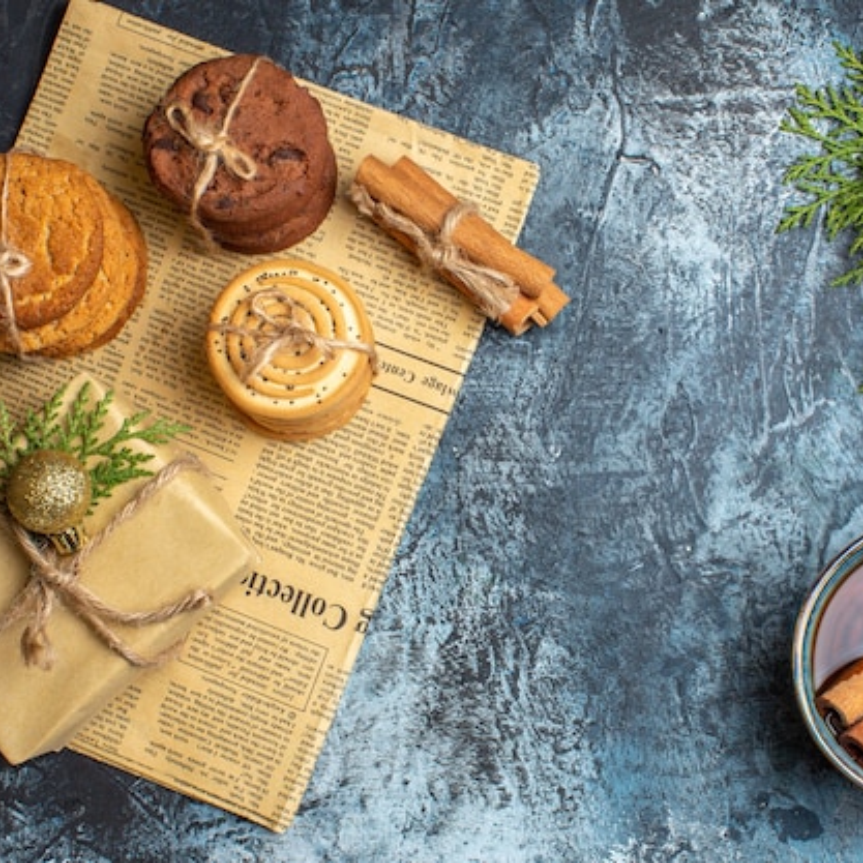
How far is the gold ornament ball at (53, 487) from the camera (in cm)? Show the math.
Endpoints: (3, 492), (92, 492)
Real size ≈ 3.0 cm
Apparent size = 92 - 3 = 89 px
Focal length ≈ 1870 px
Distance from the camera = focal length × real size / apparent size = 1870 × 3.0 / 89 = 63.0 cm
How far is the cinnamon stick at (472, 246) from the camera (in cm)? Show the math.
Endpoints: (359, 163), (552, 320)
Real size ≈ 9.3 cm
Apparent size = √((552 - 359)² + (320 - 163)²) = 249 px
Distance from the camera = focal length × real size / apparent size = 1870 × 9.3 / 249 = 69.8 cm
